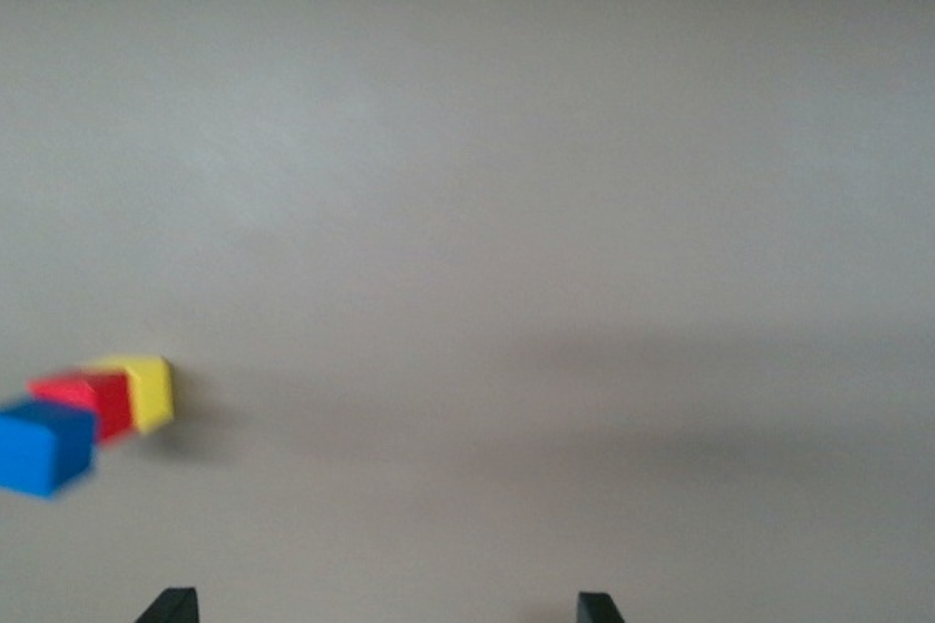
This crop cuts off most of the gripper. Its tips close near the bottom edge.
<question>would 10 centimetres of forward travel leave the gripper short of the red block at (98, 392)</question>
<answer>yep</answer>
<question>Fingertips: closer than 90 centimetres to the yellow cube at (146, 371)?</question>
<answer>yep</answer>
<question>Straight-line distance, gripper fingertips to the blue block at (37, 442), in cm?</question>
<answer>34.7</answer>
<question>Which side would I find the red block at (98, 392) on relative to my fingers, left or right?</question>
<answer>left</answer>
